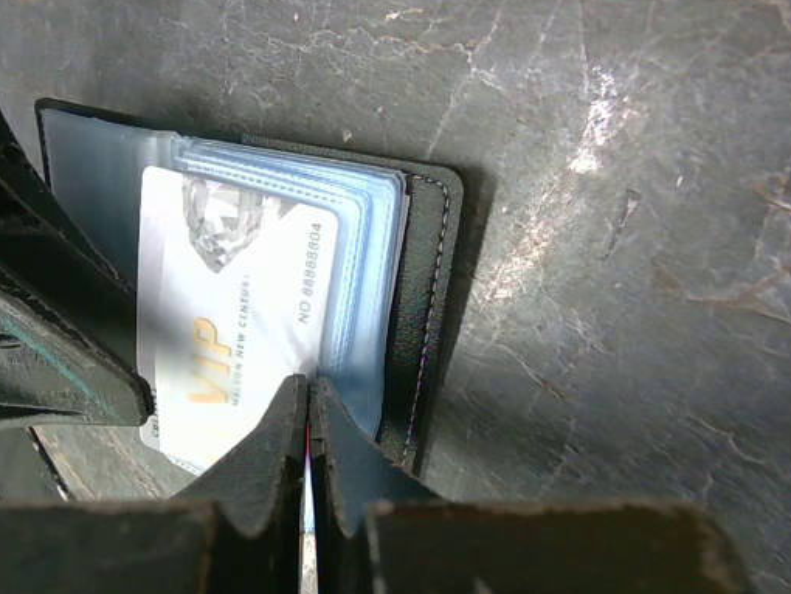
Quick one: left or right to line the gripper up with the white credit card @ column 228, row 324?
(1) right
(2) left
2
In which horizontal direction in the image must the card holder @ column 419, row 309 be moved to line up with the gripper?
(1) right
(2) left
2
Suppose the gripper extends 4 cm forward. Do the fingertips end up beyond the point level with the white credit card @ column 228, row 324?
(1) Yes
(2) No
1
